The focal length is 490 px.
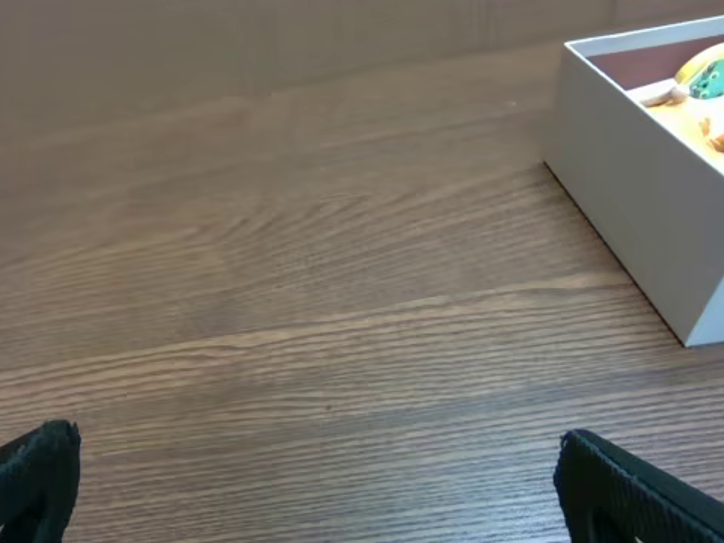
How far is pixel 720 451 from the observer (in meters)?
0.23

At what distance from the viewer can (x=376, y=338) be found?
292 millimetres

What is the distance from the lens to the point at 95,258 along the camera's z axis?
373mm

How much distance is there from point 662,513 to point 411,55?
578mm

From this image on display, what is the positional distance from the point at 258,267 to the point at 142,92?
341 millimetres

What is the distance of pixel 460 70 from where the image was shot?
0.55 m

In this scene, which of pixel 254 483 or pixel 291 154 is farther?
pixel 291 154

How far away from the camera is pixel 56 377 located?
0.29 metres

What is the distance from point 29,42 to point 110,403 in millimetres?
445

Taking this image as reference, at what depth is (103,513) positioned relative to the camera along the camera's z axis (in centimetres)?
22.7

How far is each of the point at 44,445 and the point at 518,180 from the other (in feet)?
1.23

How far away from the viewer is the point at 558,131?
1.222 ft

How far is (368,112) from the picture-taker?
501mm

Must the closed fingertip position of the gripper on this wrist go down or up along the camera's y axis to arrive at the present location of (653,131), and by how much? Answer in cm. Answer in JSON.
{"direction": "up", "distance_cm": 10.6}

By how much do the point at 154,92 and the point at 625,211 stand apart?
50.0 centimetres

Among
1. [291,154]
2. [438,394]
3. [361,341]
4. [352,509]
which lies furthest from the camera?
[291,154]

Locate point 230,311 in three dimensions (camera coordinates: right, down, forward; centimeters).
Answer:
(-8.8, 2.6, 31.8)

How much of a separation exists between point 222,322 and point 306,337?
5.9cm

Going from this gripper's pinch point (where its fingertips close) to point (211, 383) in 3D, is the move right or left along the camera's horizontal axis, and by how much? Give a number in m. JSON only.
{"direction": "left", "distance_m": 0.078}

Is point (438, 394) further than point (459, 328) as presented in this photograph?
No

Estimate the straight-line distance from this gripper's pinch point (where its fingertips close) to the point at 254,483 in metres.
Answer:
0.16

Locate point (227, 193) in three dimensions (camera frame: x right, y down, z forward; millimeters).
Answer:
(-119, -68, 421)

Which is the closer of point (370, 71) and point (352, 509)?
point (352, 509)

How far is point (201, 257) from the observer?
36.2 centimetres

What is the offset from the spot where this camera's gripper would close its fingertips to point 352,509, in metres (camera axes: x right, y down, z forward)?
(0.004, 0.074, 0.127)

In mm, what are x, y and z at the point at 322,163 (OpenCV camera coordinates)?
(-37, -97, 440)

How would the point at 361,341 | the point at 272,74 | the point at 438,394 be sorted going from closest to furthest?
the point at 438,394 → the point at 361,341 → the point at 272,74
